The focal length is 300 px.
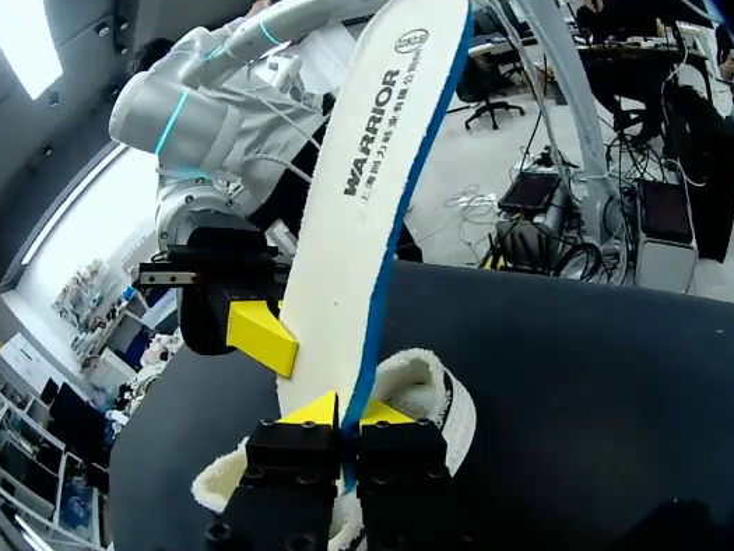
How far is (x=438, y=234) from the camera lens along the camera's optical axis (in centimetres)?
173.8

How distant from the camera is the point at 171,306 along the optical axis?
1.283 meters

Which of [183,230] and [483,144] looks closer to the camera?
[183,230]

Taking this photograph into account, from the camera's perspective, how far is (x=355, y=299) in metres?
0.101

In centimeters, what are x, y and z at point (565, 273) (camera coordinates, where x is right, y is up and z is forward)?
(74.3, 1.6, 92.6)

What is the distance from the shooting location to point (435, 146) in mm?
2824

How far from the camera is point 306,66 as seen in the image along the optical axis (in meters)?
4.160

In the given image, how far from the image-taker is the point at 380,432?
0.080 metres

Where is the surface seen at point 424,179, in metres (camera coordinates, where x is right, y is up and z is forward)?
(0.489, 0.810, 2.382)

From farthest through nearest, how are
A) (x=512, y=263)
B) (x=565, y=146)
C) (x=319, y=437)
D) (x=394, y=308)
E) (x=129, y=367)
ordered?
(x=129, y=367), (x=565, y=146), (x=512, y=263), (x=394, y=308), (x=319, y=437)

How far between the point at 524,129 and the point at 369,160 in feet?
9.259

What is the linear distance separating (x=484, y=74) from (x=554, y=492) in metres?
3.271

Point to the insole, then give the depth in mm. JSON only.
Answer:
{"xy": [375, 169], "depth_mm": 99}

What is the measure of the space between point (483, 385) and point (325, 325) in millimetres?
140

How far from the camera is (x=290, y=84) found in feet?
3.878

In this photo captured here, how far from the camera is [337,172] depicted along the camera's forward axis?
0.384 feet

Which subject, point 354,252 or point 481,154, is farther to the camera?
point 481,154

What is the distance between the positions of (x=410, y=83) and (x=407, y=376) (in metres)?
0.178
